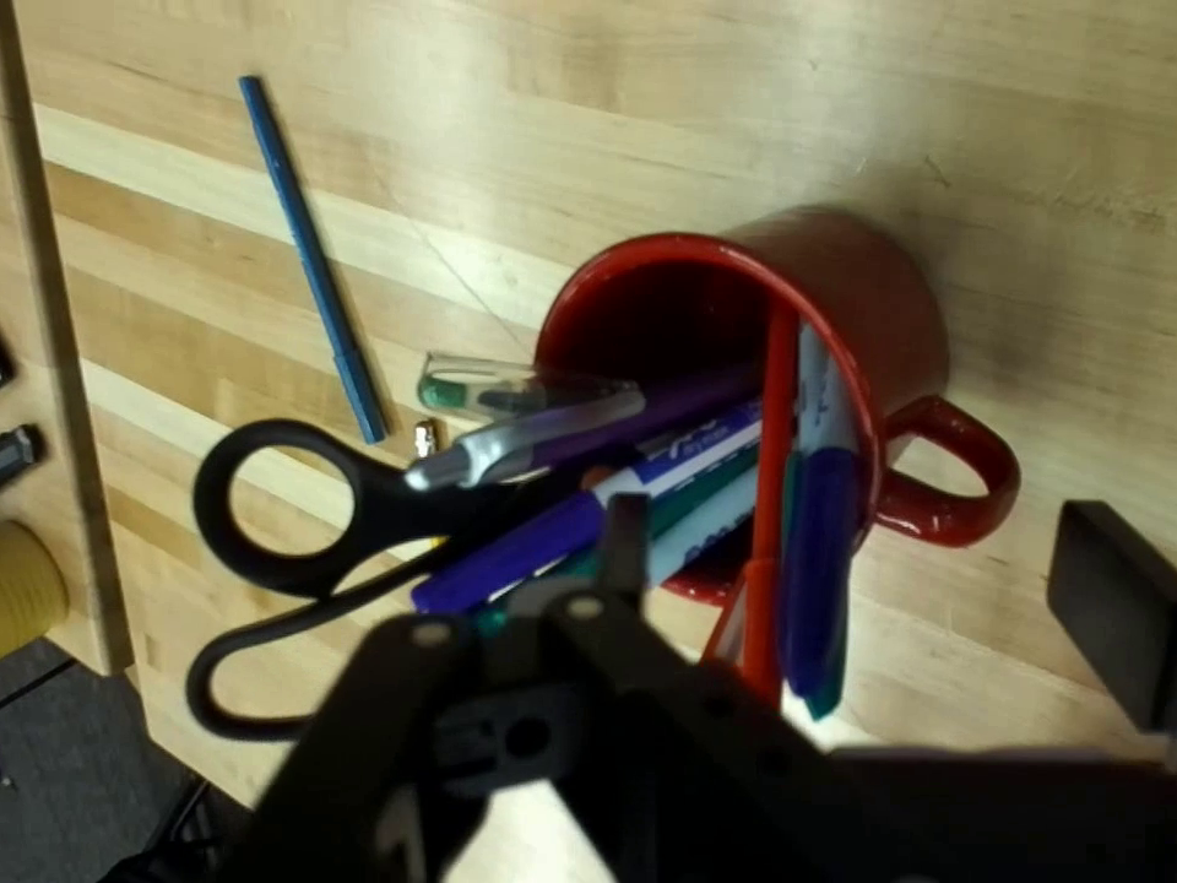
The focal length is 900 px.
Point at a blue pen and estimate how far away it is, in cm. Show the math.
Location: (271, 145)
Endpoints: (243, 76), (379, 440)
Span in pixels = √((379 - 243)² + (440 - 76)²) = 389 px
Actual span ≈ 14.9 cm
Depth = focal length × actual span / span in pixels = 900 × 14.9 / 389 = 34.5 cm
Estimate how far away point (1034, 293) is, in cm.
23.7
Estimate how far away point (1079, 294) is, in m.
0.23
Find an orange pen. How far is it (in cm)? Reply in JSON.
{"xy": [761, 572], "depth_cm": 18.8}
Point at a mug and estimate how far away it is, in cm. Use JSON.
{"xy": [658, 314], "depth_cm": 24.2}
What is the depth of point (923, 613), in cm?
28.7
